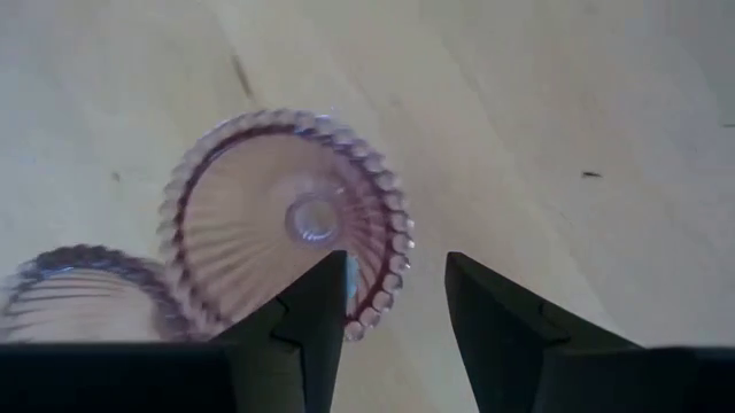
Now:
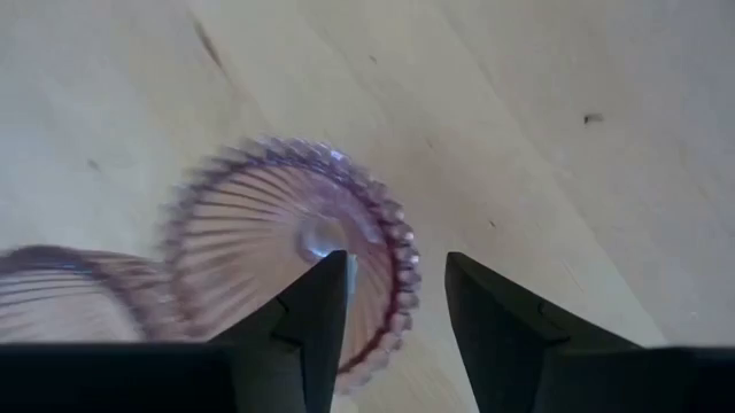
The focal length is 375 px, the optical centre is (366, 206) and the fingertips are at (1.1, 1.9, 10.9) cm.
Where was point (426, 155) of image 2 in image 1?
[433, 190]
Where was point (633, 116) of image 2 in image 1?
[627, 175]
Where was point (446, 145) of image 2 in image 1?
[452, 183]
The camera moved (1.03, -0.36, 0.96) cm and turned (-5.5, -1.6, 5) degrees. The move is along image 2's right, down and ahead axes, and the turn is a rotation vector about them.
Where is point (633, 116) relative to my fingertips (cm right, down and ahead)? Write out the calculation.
Same point in image 1: (627, 175)
Lens distortion: small
Corrected for the turn = (627, 175) rotated by (5.5, 1.6, -5) degrees = (642, 113)
Disparity in x = 642 − 633 = 9 px, too small to triangulate
Estimated depth ≈ 16.1 cm
Right of the camera = (x − centre x) × depth ÷ focal length = (633 − 366) × 16.1 ÷ 375 = 11.5 cm
Down from the camera = (y − centre y) × depth ÷ focal length = (116 − 206) × 16.1 ÷ 375 = -3.9 cm
From the fingertips = (right, down, depth) − fingertips = (11.5, -3.9, 16.1) − (1.1, 1.9, 10.9) = (10.4, -5.8, 5.2) cm
Between the fingers? no
